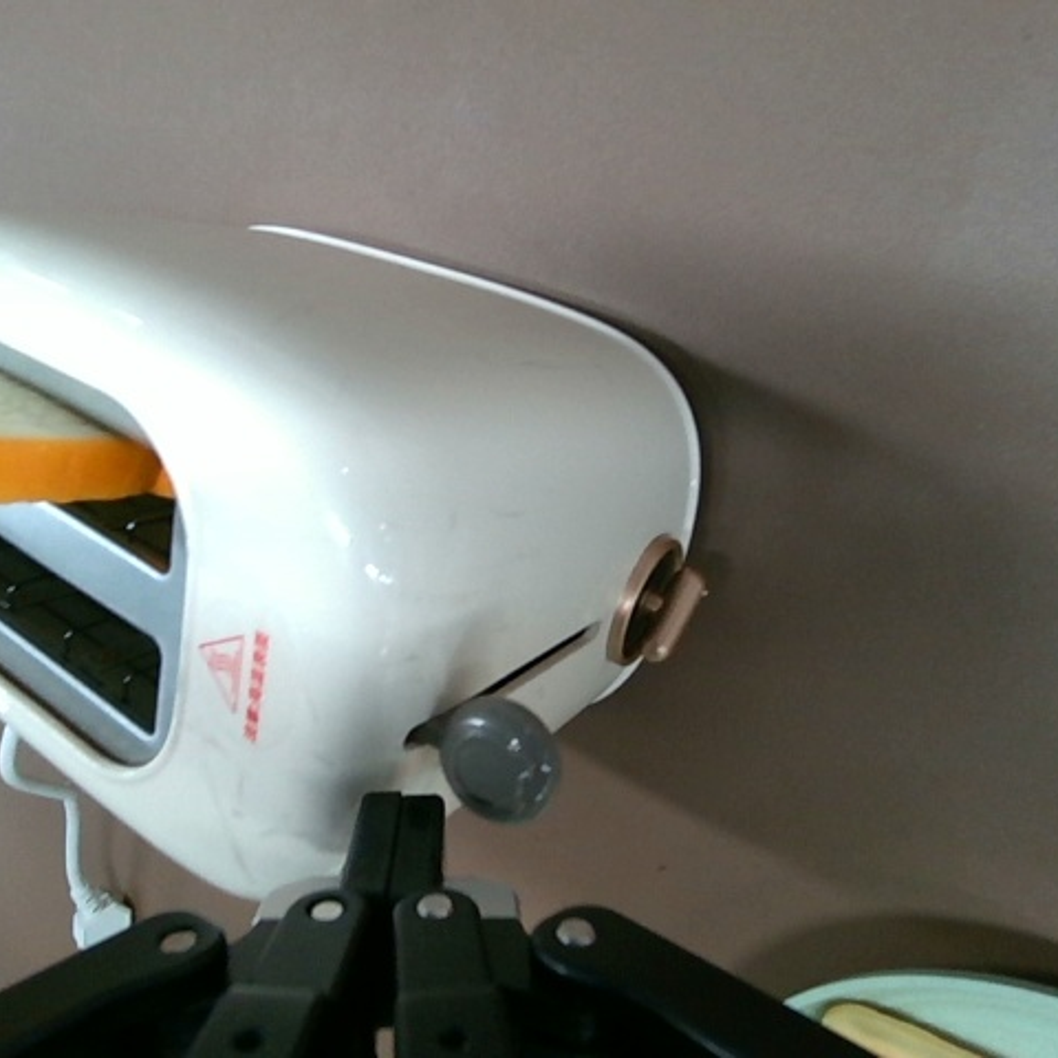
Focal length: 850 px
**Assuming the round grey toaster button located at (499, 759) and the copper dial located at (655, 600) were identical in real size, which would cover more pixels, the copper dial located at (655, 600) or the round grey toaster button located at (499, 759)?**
the round grey toaster button

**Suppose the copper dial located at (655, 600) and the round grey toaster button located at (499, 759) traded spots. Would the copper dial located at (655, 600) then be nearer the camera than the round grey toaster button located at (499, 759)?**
yes

